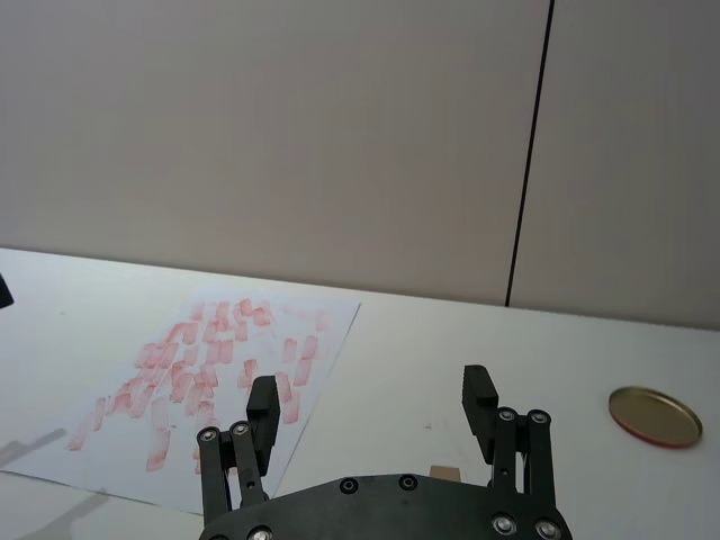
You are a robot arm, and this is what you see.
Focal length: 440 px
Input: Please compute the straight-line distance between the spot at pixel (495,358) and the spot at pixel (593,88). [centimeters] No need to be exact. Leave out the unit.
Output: 28
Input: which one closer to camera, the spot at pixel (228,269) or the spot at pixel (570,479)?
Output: spot at pixel (570,479)
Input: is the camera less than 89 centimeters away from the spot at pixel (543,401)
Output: Yep
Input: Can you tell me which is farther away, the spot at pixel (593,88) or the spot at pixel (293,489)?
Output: spot at pixel (593,88)
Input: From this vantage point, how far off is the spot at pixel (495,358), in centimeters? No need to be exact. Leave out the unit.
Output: 45
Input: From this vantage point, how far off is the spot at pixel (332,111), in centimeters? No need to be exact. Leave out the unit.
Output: 49
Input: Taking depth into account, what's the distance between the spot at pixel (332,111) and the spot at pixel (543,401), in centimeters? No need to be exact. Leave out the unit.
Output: 36
